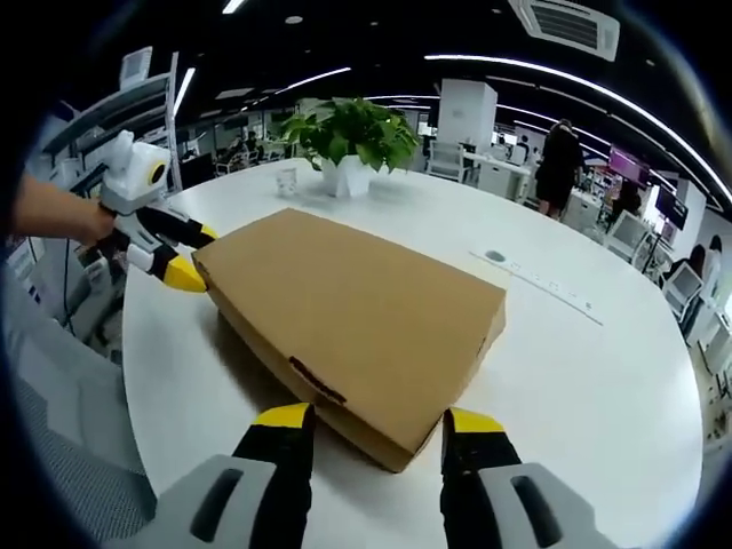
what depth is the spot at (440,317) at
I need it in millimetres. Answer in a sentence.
The spot at (440,317) sits about 143 mm away.

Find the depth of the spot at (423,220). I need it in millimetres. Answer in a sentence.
I'd estimate 544 mm.

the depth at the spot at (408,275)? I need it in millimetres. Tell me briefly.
176 mm or so.

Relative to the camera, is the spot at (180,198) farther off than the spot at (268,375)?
yes

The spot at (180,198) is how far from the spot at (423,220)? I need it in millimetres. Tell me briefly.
About 1201 mm apart.

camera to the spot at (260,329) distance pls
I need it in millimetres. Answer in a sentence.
It's roughly 134 mm from the lens.

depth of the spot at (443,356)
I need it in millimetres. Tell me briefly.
121 mm.

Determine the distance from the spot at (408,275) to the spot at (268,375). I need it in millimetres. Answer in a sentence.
My estimate is 166 mm.

